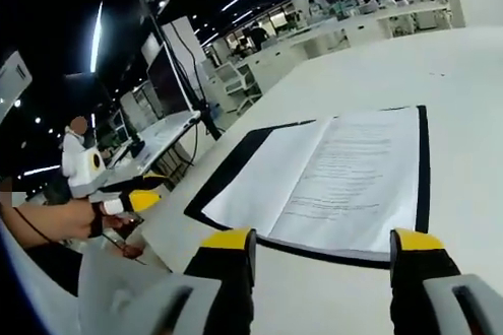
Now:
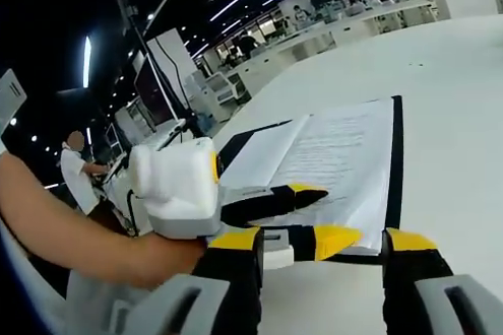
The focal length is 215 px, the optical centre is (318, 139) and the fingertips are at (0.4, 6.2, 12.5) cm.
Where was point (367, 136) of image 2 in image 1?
[394, 145]
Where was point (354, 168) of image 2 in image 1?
[383, 175]
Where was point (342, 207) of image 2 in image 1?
[376, 215]
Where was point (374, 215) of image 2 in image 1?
[408, 223]
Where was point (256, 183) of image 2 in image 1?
[281, 185]
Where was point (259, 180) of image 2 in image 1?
[284, 182]
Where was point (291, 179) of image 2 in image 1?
[318, 183]
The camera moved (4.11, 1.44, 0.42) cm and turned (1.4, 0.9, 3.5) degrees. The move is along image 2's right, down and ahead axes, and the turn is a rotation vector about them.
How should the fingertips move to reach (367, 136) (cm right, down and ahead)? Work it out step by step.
In image 1: (394, 145)
Lens distortion: too large to triangulate
Estimated depth: about 32.5 cm
Right of the camera = (x - centre x) * depth / focal length = (367 - 318) * 32.5 / 215 = 7.4 cm
Down from the camera = (y - centre y) * depth / focal length = (136 - 139) * 32.5 / 215 = -0.5 cm
Offset = (right, down, depth) - fingertips = (7.4, -0.5, 32.5) - (0.4, 6.2, 12.5) = (7.0, -6.7, 20.0) cm
Would the fingertips close on that exact spot? no
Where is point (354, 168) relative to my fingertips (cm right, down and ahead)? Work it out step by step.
In image 1: (383, 175)
Lens distortion: too large to triangulate
Estimated depth: about 27.9 cm
Right of the camera = (x - centre x) * depth / focal length = (354 - 318) * 27.9 / 215 = 4.7 cm
Down from the camera = (y - centre y) * depth / focal length = (168 - 139) * 27.9 / 215 = 3.8 cm
Offset = (right, down, depth) - fingertips = (4.7, 3.8, 27.9) - (0.4, 6.2, 12.5) = (4.3, -2.4, 15.4) cm
Would the fingertips close on that exact spot? no
